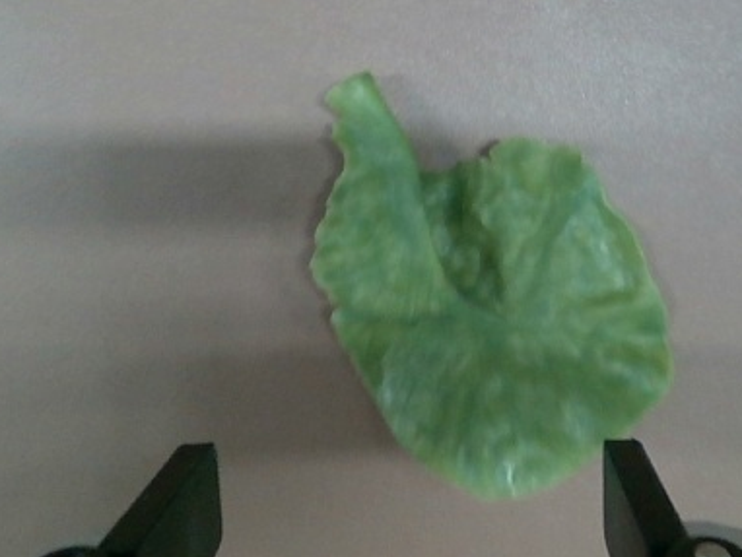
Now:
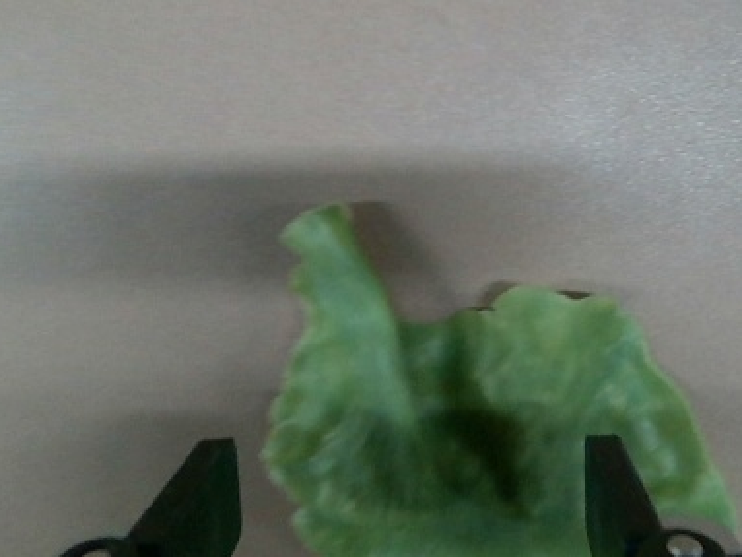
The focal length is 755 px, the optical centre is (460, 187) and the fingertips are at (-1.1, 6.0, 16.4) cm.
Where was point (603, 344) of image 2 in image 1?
[571, 187]
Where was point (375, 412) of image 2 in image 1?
[399, 229]
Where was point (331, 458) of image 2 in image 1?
[363, 267]
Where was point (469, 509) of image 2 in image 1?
[467, 309]
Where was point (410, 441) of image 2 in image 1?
[424, 256]
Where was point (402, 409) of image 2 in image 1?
[419, 231]
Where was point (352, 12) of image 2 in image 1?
out of view
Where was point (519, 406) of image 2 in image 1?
[507, 229]
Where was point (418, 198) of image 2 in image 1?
[431, 73]
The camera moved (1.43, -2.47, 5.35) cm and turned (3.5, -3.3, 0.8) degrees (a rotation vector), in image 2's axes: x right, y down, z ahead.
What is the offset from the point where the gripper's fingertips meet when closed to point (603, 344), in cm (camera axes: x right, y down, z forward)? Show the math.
Match in image 1: (571, 187)
Lens distortion: small
Without the rotation = (571, 187) rotated by (-3.5, 3.3, -0.8) degrees = (616, 232)
Disparity in y = 232 - 344 = -112 px
Pixels from centre = 232 - 187 = 45 px
Depth = (focal length * move down - pixels from centre * move ahead) / disparity = (755 * (-2.47) - 45 * 5.35) / (-112) = (-1864.85 - 240.75) / (-112) = -2105.6 / (-112) = 18.8 cm
Right of the camera = (x - centre x) * depth / focal length = (603 - 460) * 18.8 / 755 = 3.6 cm
Down from the camera = (y - centre y) * depth / focal length = (344 - 187) * 18.8 / 755 = 3.9 cm
From the fingertips = (right, down, depth) - fingertips = (3.6, 3.9, 18.8) - (-1.1, 6.0, 16.4) = (4.7, -2.1, 2.4) cm
If I closed now, would that point be between the fingertips? no
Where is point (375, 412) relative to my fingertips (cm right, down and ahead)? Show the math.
Match in image 1: (399, 229)
Lens distortion: small
Without the rotation = (399, 229) rotated by (-3.5, 3.3, -0.8) degrees = (443, 276)
Disparity in y = 276 - 412 = -136 px
Pixels from centre = 276 - 187 = 89 px
Depth = (focal length * move down - pixels from centre * move ahead) / disparity = (755 * (-2.47) - 89 * 5.35) / (-136) = (-1864.85 - 476.15) / (-136) = -2341 / (-136) = 17.2 cm
Right of the camera = (x - centre x) * depth / focal length = (375 - 460) * 17.2 / 755 = -1.9 cm
Down from the camera = (y - centre y) * depth / focal length = (412 - 187) * 17.2 / 755 = 5.1 cm
From the fingertips = (right, down, depth) - fingertips = (-1.9, 5.1, 17.2) - (-1.1, 6.0, 16.4) = (-0.8, -0.9, 0.8) cm
If I closed now, would that point be between the fingertips? maybe
